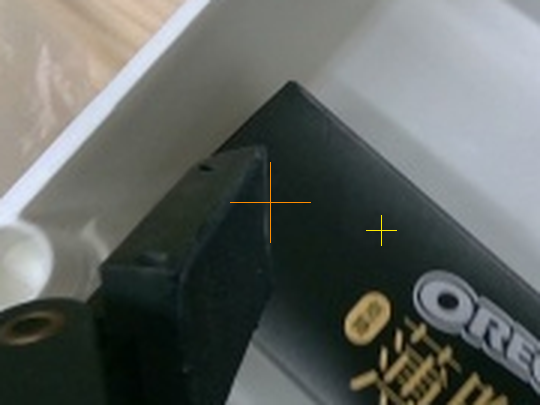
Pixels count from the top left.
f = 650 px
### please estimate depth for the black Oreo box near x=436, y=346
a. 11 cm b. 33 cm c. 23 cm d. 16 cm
d.

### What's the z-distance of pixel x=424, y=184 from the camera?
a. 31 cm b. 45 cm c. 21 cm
c.

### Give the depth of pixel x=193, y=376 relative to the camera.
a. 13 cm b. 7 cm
b.

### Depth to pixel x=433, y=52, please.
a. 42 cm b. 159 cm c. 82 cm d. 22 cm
d.

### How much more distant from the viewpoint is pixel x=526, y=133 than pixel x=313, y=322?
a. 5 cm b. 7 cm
a.

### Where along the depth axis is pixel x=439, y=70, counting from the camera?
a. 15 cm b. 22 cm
b.

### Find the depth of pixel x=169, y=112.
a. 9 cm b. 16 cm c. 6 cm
b.

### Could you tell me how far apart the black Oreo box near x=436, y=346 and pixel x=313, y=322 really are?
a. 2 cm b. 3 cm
b.

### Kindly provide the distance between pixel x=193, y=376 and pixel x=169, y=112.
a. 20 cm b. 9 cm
b.

